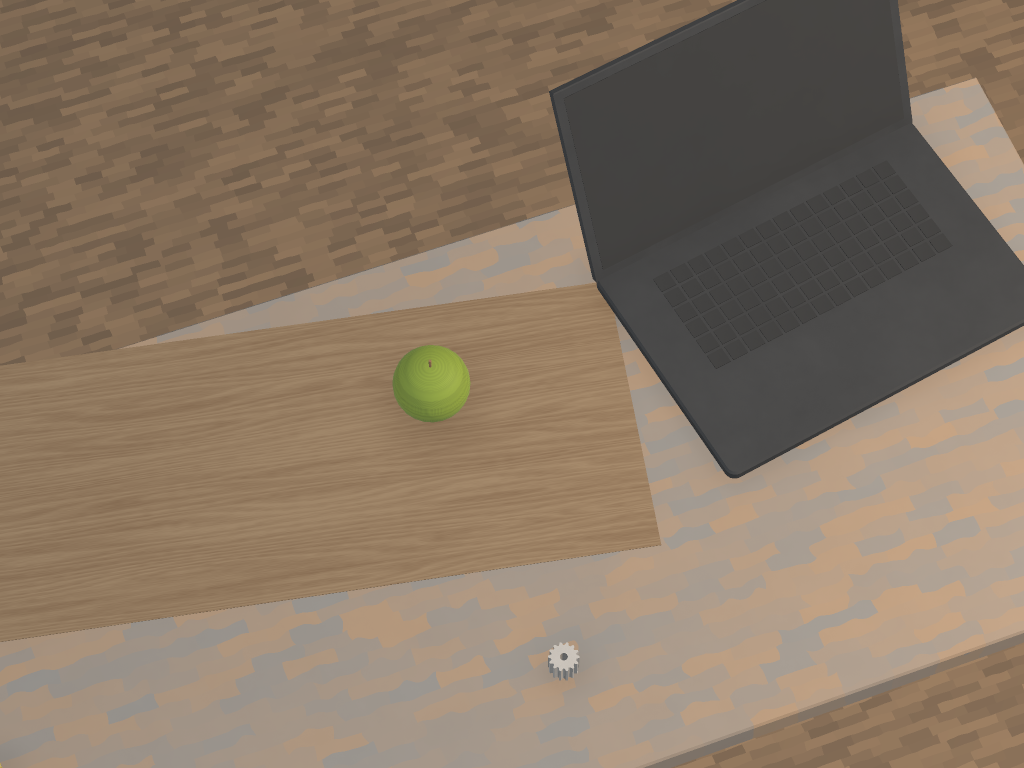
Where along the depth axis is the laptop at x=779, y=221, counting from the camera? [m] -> Roughly 2.50 m from the viewpoint.
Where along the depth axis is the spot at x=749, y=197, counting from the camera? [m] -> Roughly 2.50 m from the viewpoint.
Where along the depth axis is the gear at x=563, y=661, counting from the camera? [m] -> Roughly 2.27 m from the viewpoint.
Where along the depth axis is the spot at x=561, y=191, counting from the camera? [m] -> Roughly 3.43 m from the viewpoint.
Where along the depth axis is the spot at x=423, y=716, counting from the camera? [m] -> Roughly 2.27 m from the viewpoint.
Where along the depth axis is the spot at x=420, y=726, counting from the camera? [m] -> Roughly 2.27 m from the viewpoint.
